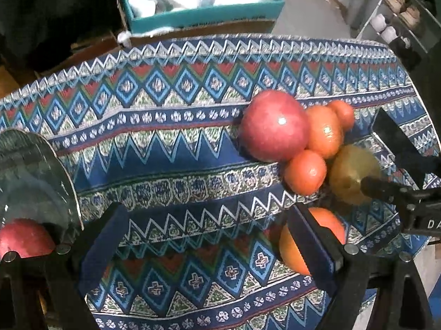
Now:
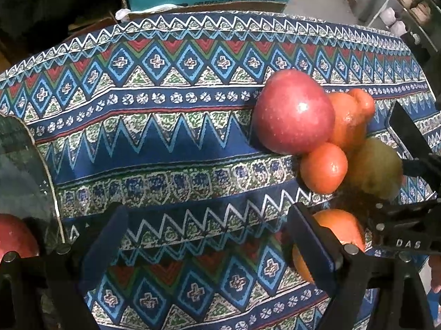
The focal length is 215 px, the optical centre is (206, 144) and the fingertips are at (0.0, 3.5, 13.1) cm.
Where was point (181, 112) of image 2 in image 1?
[180, 129]
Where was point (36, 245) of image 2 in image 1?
[53, 245]
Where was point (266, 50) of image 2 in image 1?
[254, 70]
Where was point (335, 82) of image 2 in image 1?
[319, 95]
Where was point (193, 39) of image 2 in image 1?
[188, 64]
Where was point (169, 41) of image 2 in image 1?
[168, 67]
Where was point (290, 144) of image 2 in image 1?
[271, 154]
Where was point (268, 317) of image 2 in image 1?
[261, 305]
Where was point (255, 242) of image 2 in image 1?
[246, 238]
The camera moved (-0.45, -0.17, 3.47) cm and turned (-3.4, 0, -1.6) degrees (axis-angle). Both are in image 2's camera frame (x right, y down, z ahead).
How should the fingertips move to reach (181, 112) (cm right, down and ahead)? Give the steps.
In image 1: (180, 129)
Lens distortion: small
Without the rotation = (180, 129) rotated by (3.4, 0, 1.6) degrees = (180, 115)
Disparity in y = 115 - 112 = 3 px, too small to triangulate
Depth ≈ 19.0 cm
Right of the camera = (x - centre x) * depth / focal length = (181 - 206) * 19.0 / 215 = -2.2 cm
Down from the camera = (y - centre y) * depth / focal length = (112 - 144) * 19.0 / 215 = -2.8 cm
Offset = (right, down, depth) - fingertips = (-2.2, -2.8, 19.0) - (0.0, 3.5, 13.1) = (-2.2, -6.3, 5.9) cm
Between the fingers? no
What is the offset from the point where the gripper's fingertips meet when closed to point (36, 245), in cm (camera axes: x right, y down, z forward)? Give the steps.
In image 1: (53, 245)
Lens distortion: too large to triangulate
Depth ≈ 13.8 cm
Right of the camera ≈ -16.1 cm
Down from the camera ≈ 9.5 cm
Offset = (right, down, depth) - fingertips = (-16.1, 9.5, 13.8) - (0.0, 3.5, 13.1) = (-16.1, 6.0, 0.7) cm
Between the fingers? no
